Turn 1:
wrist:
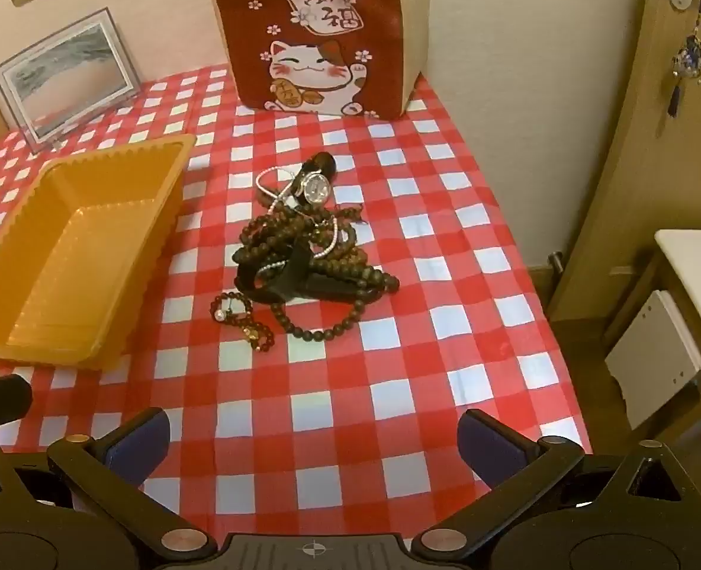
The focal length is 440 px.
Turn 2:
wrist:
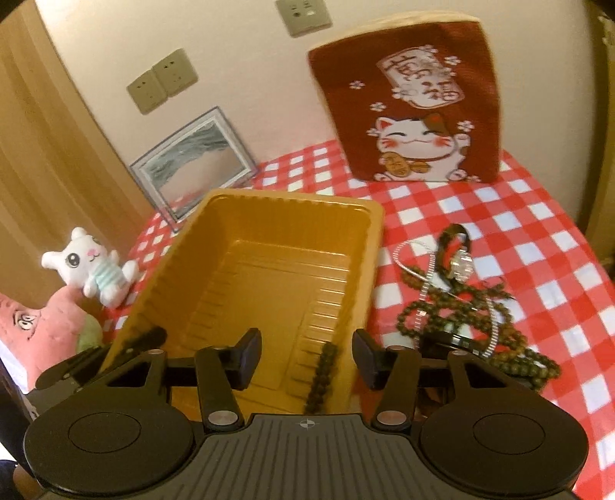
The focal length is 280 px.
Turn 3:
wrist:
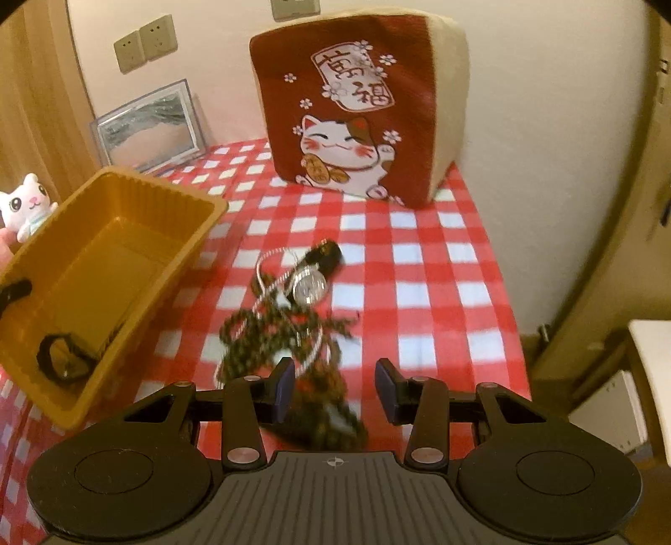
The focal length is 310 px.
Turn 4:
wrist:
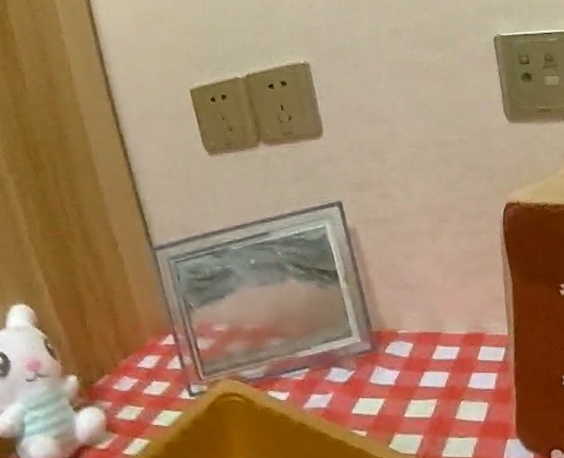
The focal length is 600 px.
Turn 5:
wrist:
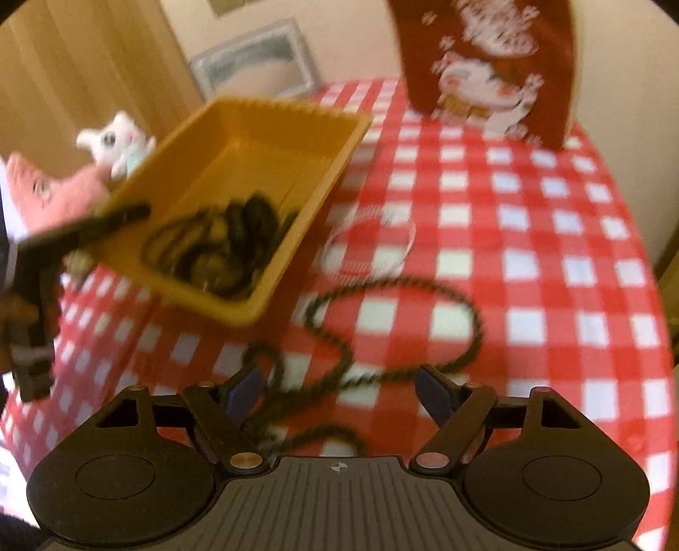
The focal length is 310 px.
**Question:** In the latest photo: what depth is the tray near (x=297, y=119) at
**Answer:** Roughly 33.5 cm.

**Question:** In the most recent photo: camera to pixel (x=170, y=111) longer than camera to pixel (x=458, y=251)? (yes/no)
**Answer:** Yes

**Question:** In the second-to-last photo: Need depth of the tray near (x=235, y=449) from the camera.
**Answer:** Estimated at 45.4 cm.

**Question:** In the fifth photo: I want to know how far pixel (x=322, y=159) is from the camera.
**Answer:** Around 35.9 cm.

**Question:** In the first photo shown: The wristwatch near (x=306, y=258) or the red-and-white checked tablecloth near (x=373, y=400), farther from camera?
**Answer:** The wristwatch, by depth.

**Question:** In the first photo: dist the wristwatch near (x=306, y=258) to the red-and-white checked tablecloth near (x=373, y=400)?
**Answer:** Around 12.5 cm, point to point.

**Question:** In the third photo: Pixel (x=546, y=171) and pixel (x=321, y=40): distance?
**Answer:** Roughly 56.5 cm.

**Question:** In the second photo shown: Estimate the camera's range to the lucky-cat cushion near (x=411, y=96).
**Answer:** The camera is 29.6 cm from the lucky-cat cushion near (x=411, y=96).

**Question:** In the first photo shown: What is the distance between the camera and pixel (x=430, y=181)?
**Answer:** About 44.3 cm.

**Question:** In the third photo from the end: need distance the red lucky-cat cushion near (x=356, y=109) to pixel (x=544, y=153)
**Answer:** I get 48.6 cm.

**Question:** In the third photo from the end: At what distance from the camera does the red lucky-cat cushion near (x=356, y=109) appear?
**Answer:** Its depth is about 30.2 cm.

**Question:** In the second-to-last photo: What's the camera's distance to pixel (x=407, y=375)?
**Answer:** Roughly 62.5 cm.

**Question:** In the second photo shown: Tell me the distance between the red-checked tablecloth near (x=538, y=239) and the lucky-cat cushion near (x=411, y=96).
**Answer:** Close to 22.8 cm.

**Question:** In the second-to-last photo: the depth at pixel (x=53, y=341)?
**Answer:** I'd estimate 71.6 cm.

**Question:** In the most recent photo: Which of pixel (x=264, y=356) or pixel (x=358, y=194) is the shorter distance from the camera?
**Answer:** Going with pixel (x=264, y=356).

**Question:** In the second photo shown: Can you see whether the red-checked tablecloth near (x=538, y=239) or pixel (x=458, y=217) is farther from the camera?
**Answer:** It would be pixel (x=458, y=217).

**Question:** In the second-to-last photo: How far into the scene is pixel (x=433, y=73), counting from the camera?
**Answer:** 61.8 cm.

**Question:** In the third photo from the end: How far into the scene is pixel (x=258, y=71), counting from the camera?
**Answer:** Close to 31.9 cm.

